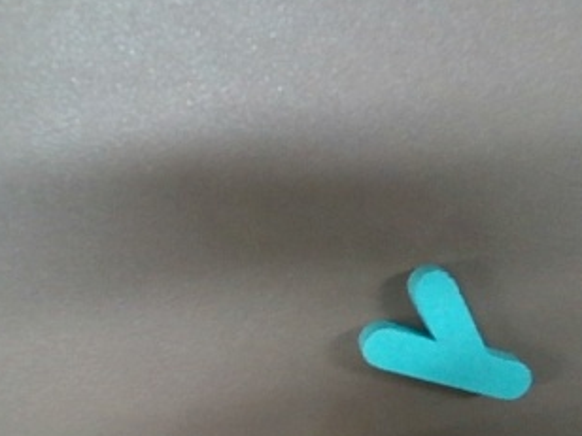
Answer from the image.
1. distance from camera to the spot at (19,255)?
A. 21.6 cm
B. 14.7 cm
B. 14.7 cm
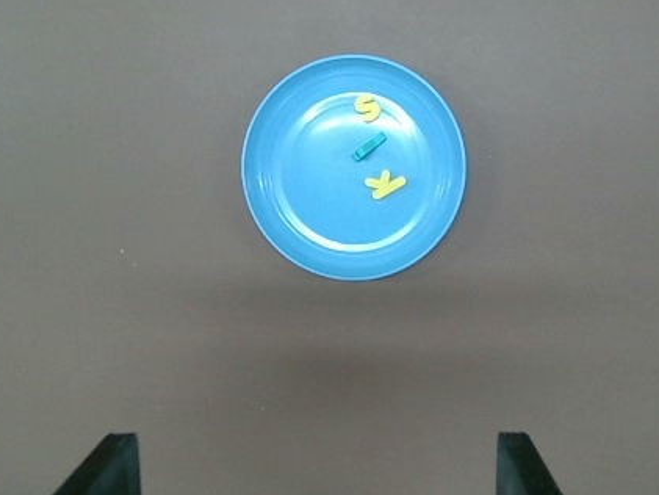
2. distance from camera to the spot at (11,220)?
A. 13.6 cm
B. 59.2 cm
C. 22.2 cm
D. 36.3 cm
B. 59.2 cm
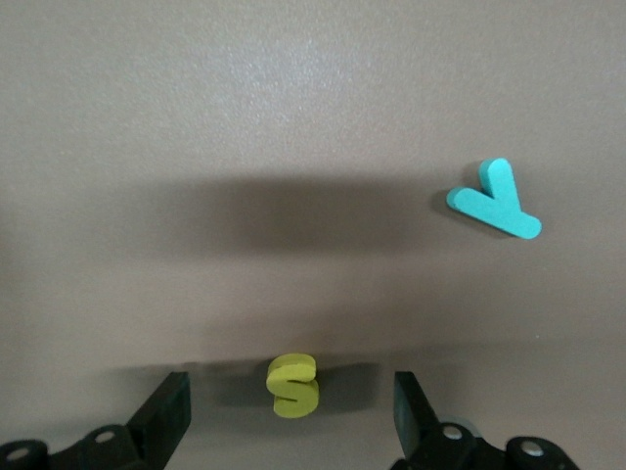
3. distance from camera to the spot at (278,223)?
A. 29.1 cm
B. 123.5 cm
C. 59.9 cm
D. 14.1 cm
D. 14.1 cm
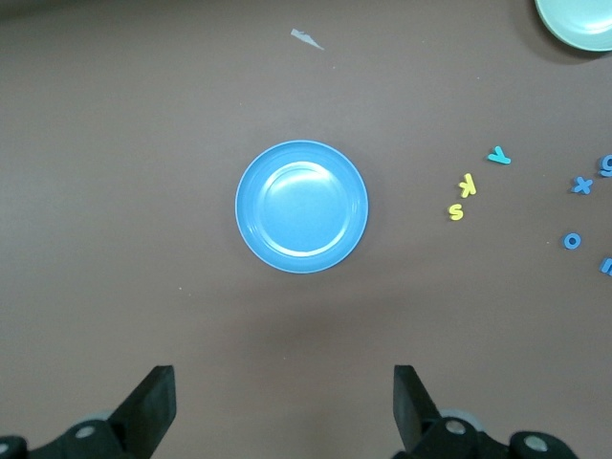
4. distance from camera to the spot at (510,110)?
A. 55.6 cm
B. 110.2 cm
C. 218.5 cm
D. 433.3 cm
A. 55.6 cm
